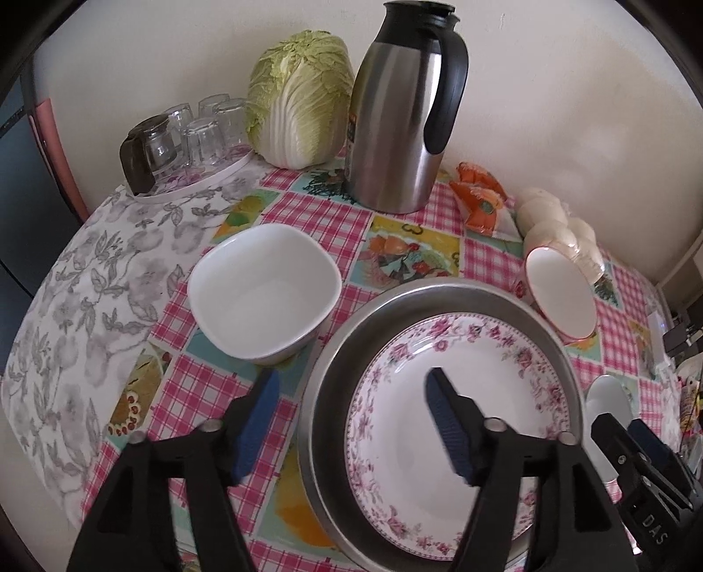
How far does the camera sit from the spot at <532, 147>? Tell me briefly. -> Somewhere near 0.345m.
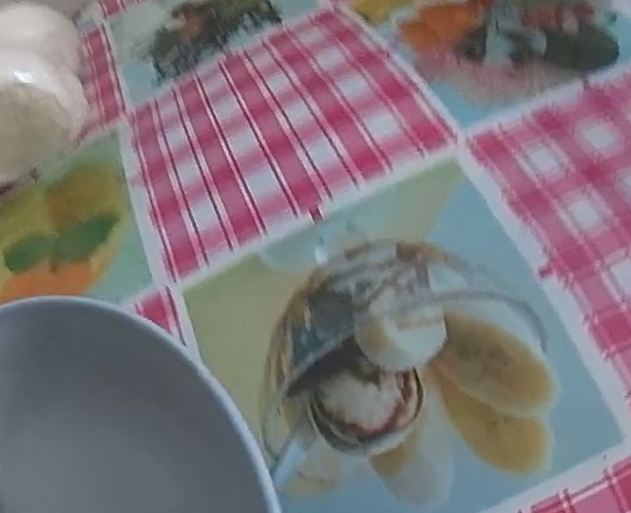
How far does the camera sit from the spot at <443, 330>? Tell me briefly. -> Somewhere near 0.179m.
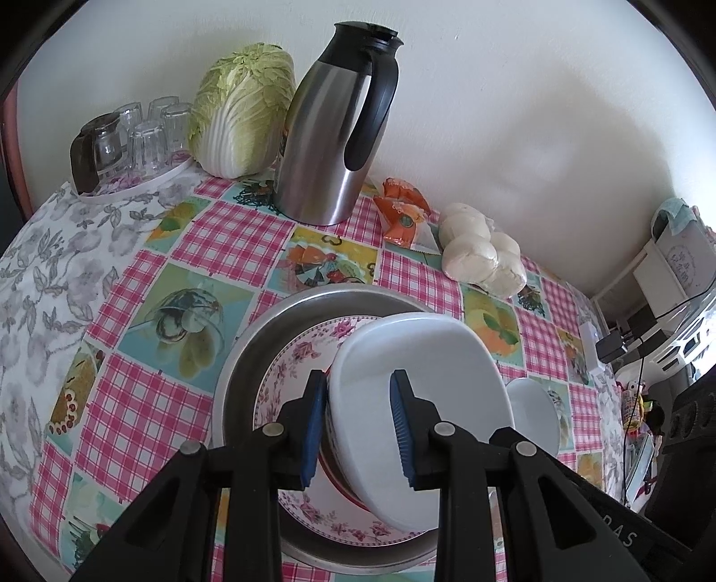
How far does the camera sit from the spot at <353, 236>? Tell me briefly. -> Somewhere near 0.377m.
